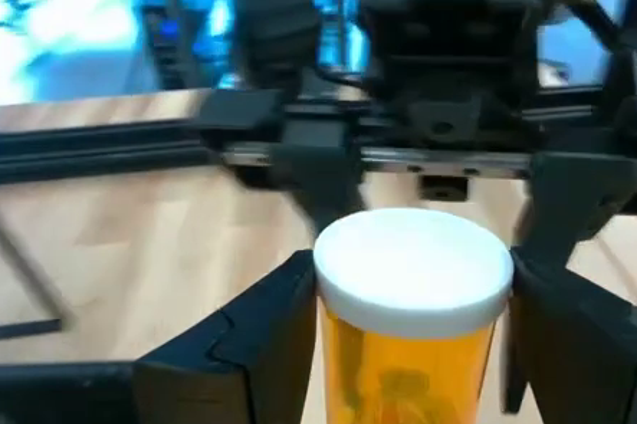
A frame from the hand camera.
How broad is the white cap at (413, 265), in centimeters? About 4 centimeters across.
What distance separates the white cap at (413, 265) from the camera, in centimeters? Roughly 10 centimeters from the viewpoint.
